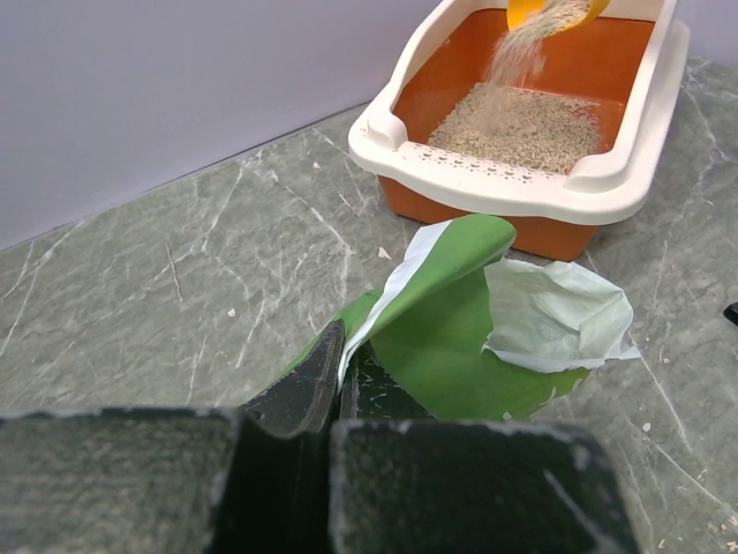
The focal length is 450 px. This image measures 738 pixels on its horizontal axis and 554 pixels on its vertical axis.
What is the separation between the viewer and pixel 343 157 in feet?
2.077

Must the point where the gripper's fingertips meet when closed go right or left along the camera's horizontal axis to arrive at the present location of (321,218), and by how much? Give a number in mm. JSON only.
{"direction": "left", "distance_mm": 51}

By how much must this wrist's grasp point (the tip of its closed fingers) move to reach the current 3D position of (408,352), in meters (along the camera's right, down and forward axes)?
(0.020, 0.008, 0.008)

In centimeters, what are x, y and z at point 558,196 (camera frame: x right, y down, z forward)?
(16.0, -6.9, 37.5)

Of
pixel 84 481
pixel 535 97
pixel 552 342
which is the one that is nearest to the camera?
pixel 84 481

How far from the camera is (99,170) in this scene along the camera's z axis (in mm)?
613

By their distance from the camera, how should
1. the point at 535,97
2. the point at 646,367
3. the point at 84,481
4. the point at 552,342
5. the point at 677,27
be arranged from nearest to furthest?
the point at 84,481 < the point at 552,342 < the point at 646,367 < the point at 677,27 < the point at 535,97

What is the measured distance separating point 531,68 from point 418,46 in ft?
0.832

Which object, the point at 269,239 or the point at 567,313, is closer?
the point at 567,313

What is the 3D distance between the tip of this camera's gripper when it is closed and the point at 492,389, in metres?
0.068

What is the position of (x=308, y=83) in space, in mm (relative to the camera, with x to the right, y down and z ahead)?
(-89, -297, 680)

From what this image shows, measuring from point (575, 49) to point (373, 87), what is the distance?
306mm

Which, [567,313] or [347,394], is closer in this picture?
[347,394]

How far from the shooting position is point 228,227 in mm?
570

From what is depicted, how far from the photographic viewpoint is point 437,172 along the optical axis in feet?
1.358

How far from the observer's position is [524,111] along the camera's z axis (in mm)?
624

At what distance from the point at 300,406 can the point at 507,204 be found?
0.343 m

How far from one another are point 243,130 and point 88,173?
8.70 inches

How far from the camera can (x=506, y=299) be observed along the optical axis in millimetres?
216

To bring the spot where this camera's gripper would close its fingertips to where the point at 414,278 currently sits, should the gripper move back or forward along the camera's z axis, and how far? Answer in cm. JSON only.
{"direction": "back", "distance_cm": 2.8}

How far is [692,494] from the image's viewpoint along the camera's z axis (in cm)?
32.4

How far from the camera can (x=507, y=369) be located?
0.180m

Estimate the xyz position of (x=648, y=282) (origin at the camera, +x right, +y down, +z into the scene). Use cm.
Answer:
(27.7, 0.2, 44.2)

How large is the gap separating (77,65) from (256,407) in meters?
0.612

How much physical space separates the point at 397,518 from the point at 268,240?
0.536 metres

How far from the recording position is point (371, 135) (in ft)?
1.473

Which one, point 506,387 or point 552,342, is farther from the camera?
point 552,342
